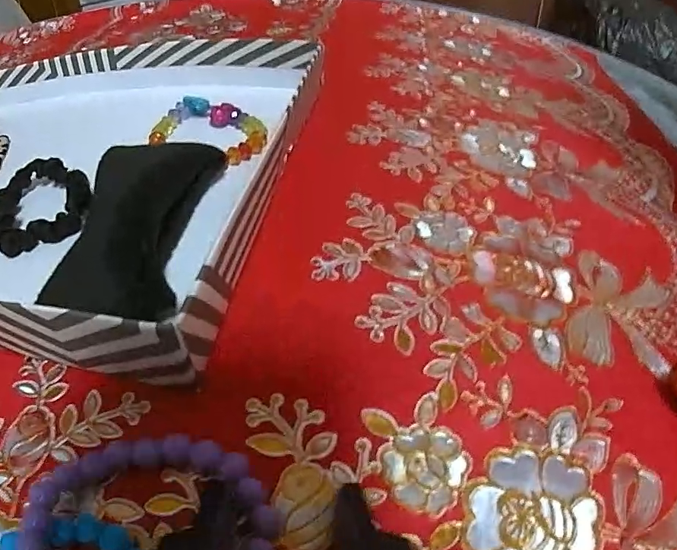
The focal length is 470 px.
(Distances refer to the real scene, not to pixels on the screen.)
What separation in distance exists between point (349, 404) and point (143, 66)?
27.3 cm

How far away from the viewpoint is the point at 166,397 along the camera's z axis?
13.9cm

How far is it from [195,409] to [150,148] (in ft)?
0.385

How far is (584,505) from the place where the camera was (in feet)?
0.399

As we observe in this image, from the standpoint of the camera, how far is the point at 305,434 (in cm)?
13.4

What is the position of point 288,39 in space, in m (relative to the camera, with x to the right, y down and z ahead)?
(-0.037, -0.215, 0.379)

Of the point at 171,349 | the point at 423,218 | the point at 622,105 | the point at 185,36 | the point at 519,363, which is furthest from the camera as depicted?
the point at 185,36

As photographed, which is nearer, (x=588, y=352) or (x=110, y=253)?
(x=110, y=253)

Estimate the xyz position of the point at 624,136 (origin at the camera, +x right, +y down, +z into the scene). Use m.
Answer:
(0.226, -0.122, 0.309)

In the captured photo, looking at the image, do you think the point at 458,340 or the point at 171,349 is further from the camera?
the point at 458,340

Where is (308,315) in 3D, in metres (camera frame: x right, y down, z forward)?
(-0.011, 0.014, 0.165)

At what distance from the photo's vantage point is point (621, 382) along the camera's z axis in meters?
0.155

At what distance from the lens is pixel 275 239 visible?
0.628ft

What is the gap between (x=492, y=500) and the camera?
12.2cm

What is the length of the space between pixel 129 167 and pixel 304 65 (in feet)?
0.485

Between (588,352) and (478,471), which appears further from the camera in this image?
(588,352)

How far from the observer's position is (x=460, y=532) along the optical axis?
11.5cm

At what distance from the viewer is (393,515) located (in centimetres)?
11.8

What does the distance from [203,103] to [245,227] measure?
13.3 centimetres

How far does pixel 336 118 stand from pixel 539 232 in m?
0.132

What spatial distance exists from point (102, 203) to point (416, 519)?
15.5 centimetres

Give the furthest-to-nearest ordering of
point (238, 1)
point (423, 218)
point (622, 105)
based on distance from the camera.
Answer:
point (238, 1)
point (622, 105)
point (423, 218)

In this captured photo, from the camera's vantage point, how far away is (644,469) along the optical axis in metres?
0.131
